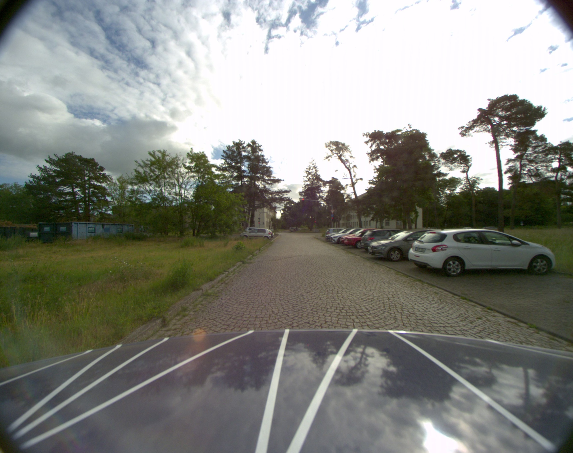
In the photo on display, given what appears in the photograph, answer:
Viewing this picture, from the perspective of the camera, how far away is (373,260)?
962 centimetres

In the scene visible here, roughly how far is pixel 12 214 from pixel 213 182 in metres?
60.2

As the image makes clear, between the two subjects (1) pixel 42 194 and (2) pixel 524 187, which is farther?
(2) pixel 524 187

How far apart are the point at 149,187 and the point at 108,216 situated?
4415 centimetres

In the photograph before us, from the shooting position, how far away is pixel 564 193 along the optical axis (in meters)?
35.4

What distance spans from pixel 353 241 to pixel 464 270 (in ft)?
28.3

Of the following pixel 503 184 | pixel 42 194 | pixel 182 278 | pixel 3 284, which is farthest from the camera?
pixel 42 194

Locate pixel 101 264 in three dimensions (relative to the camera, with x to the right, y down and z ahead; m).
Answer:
(-8.12, 1.54, 8.80)

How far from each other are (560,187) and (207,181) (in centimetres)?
6194

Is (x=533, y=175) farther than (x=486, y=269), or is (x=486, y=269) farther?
(x=533, y=175)

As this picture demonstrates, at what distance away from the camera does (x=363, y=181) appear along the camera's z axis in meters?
40.6

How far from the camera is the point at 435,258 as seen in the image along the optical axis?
21.1ft

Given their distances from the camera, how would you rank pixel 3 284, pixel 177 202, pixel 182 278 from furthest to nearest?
pixel 177 202
pixel 3 284
pixel 182 278

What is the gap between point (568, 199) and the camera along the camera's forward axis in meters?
36.1

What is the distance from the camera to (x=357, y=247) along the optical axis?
1472cm

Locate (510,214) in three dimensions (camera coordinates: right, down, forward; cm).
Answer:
(4750, -307, 4284)

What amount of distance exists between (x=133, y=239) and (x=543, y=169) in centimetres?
7036

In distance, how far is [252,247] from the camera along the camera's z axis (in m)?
14.8

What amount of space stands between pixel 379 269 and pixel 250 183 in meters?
37.7

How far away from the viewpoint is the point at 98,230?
1779 cm

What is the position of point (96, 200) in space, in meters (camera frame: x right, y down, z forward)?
(-44.58, -6.69, 46.95)

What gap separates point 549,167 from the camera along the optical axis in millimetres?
39873

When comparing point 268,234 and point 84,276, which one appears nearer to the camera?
point 84,276
